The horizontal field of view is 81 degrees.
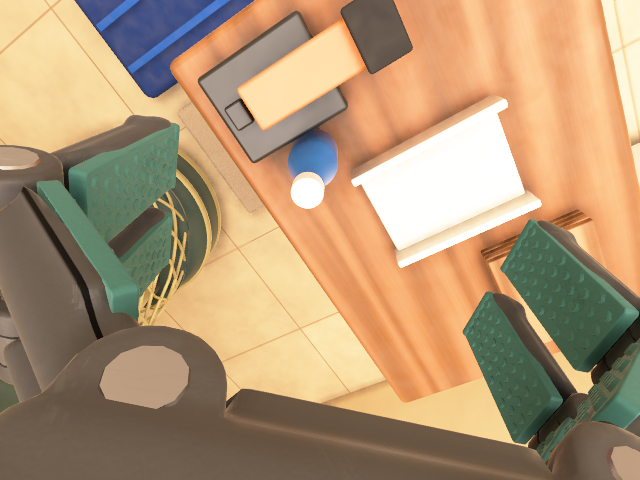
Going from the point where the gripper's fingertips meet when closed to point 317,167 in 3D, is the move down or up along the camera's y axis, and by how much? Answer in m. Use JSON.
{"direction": "up", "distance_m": 0.066}

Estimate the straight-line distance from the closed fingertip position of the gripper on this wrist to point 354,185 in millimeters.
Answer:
290

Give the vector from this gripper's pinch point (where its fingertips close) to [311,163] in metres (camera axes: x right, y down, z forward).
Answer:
(-0.014, -0.070, 0.215)

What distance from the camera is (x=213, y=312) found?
158.3 cm

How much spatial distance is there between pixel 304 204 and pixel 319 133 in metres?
0.113

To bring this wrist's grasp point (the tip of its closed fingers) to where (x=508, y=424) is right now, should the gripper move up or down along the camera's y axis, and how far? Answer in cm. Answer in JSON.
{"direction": "down", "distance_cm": 5.3}

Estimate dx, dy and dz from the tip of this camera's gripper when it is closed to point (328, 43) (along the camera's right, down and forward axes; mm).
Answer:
(0, -166, 190)

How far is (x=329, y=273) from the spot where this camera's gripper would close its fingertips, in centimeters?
38.2

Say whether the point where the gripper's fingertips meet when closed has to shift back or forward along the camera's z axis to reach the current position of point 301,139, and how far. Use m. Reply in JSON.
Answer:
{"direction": "forward", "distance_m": 0.255}

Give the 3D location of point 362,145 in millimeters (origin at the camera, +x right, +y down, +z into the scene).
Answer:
(48, -106, 425)

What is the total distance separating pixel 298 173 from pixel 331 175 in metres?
0.042

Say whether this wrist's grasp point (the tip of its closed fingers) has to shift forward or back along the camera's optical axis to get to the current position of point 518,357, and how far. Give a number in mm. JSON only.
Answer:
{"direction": "back", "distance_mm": 18}

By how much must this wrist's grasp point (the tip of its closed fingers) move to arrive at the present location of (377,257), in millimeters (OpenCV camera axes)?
(69, 23, 365)

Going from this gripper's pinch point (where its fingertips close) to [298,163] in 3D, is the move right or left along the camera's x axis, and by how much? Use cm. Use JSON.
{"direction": "left", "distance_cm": 2.7}

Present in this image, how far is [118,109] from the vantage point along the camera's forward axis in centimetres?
120.0

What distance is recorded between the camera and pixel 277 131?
39.1 centimetres

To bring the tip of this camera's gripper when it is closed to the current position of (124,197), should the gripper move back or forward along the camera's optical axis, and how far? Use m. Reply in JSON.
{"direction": "back", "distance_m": 0.039}

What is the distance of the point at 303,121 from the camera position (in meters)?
0.385

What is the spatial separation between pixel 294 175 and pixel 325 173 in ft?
0.096

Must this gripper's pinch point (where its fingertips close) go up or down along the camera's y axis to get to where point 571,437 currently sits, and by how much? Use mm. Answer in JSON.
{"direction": "down", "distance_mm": 24}
